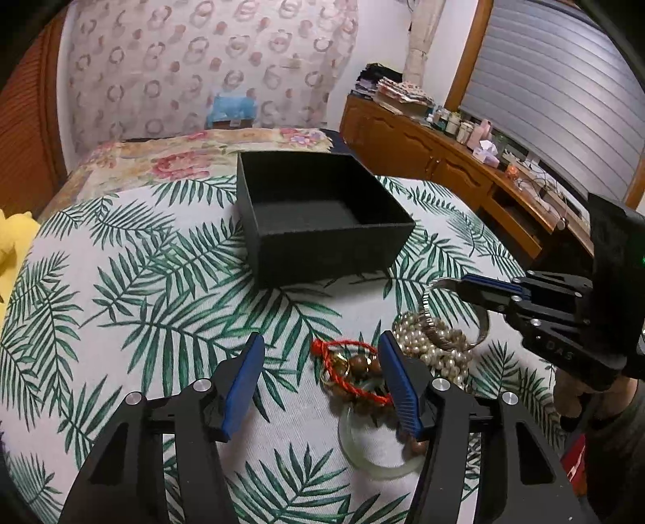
How much farther from the camera is the open black box @ (318, 209) than the palm-leaf cloth @ (121, 282)?
A. 5.3 cm B. 11.2 cm C. 2.5 cm
Answer: B
Taking depth into account, what's the distance between the open black box @ (318, 209) and the palm-leaf cloth @ (121, 282)?
A. 21.2 cm B. 11.0 cm
Answer: A
Checking: how far is the wooden sideboard @ (464, 169) from the spot at pixel (329, 403)?
A. 21.4 cm B. 74.0 cm C. 137.4 cm D. 39.8 cm
Answer: C
From this vantage point, how far off is the pearls @ (427, 346)?
A. 7.9 cm B. 24.1 cm C. 11.5 cm D. 16.6 cm
Answer: D
